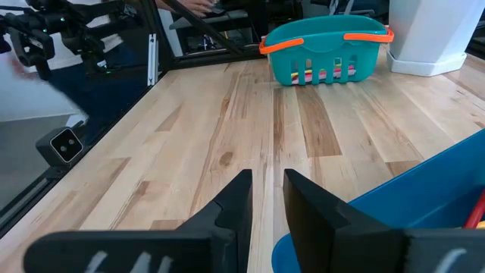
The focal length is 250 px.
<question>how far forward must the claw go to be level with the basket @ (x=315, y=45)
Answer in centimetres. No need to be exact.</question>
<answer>37 cm</answer>
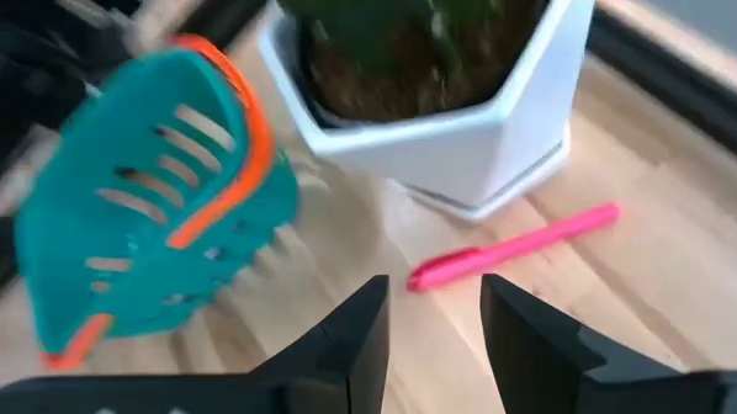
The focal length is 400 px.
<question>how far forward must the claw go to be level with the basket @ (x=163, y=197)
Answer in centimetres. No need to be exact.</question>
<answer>27 cm</answer>
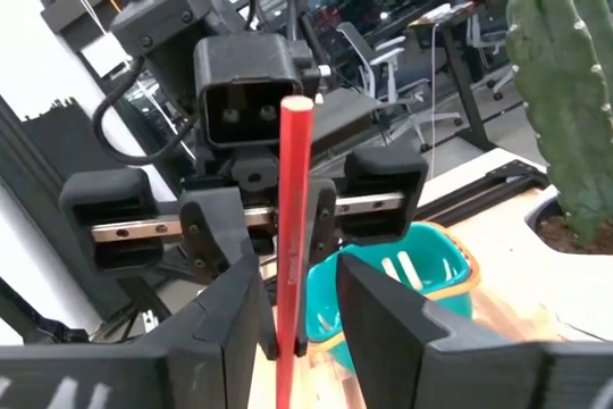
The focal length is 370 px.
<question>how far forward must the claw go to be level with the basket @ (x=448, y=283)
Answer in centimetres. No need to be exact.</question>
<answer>26 cm</answer>
